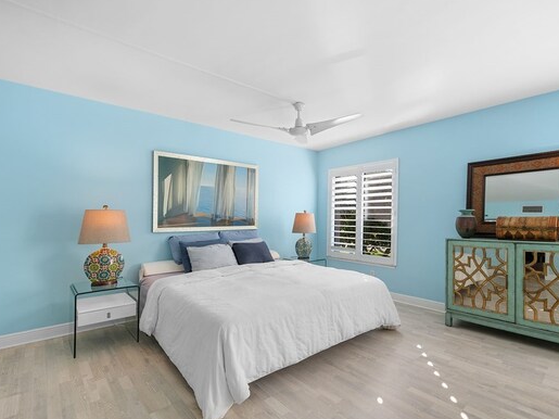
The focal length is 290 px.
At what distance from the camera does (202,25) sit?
2098 mm

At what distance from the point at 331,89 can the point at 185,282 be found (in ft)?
8.12

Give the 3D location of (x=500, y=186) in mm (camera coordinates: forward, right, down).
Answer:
(3282, 2635, -276)

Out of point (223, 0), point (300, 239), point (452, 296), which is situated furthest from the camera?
point (300, 239)

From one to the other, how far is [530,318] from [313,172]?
395cm

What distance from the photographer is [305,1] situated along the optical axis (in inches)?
71.8

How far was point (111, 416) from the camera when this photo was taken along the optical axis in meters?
1.91

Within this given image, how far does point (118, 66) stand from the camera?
271 centimetres

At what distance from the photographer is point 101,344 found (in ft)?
9.89

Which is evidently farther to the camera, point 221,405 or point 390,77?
point 390,77

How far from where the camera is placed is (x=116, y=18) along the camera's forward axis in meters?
2.06

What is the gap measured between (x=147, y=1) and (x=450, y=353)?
3.71 metres

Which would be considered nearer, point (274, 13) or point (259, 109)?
point (274, 13)

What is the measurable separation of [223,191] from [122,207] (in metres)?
1.34

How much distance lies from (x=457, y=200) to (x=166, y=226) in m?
3.89

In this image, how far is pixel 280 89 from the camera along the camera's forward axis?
306cm

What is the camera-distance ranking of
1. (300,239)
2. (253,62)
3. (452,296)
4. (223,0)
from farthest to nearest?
(300,239) → (452,296) → (253,62) → (223,0)

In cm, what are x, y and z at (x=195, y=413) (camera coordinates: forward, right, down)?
(193, -55, 135)

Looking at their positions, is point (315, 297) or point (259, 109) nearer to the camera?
point (315, 297)

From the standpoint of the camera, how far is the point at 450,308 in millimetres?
3288

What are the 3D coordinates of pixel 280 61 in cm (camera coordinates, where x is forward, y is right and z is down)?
(252, 2, -127)

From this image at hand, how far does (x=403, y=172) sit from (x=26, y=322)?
4960 millimetres

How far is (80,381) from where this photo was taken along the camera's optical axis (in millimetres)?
2327
